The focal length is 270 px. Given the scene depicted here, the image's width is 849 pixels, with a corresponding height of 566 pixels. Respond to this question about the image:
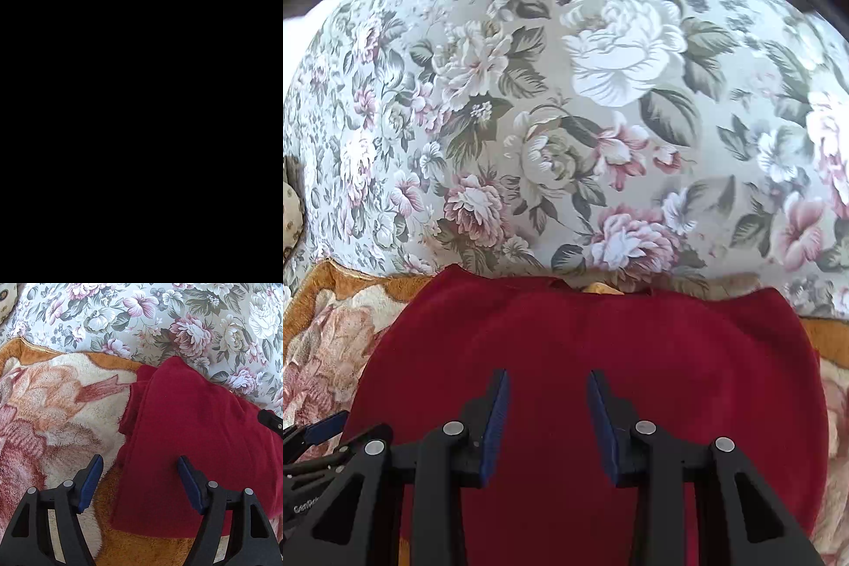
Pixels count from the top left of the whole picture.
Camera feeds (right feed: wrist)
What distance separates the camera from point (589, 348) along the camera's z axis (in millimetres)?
185

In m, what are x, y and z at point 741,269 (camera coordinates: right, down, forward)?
(0.149, -0.015, 0.195)

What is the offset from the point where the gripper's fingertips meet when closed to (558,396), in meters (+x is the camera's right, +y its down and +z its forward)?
(0.005, 0.025, 0.041)

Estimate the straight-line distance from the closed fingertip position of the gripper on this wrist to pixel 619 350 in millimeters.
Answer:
73

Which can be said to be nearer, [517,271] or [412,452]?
[412,452]

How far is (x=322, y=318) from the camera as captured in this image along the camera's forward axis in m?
0.312

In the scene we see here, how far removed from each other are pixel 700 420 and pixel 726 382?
3.4 cm

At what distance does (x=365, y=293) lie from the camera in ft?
1.036

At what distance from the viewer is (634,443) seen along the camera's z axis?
0.229 ft

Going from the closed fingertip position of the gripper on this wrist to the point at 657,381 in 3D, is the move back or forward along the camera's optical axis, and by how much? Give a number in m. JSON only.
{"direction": "forward", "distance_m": 0.038}

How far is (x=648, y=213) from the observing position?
20.2cm

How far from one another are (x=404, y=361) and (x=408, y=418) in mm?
51

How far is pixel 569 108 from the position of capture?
0.187 m

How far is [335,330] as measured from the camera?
0.298 metres

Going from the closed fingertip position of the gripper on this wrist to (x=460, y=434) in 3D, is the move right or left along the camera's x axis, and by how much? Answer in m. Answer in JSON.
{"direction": "left", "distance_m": 0.022}

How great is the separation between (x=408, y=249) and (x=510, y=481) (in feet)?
1.012

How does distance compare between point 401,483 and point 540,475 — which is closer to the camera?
point 401,483

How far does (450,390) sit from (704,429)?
18.2 cm

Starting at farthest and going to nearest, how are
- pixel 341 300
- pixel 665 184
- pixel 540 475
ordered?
pixel 341 300, pixel 665 184, pixel 540 475

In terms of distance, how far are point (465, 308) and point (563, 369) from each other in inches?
4.06

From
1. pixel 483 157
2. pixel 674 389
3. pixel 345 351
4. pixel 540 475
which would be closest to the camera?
pixel 540 475

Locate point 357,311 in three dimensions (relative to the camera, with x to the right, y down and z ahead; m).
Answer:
(-0.305, 0.034, 0.307)

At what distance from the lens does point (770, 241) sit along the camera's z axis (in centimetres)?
17.1

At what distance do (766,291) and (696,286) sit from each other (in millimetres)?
66

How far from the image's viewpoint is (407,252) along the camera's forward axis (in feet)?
1.050

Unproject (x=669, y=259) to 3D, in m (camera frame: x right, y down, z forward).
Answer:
(0.087, -0.021, 0.215)

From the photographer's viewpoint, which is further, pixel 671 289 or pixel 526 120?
pixel 671 289
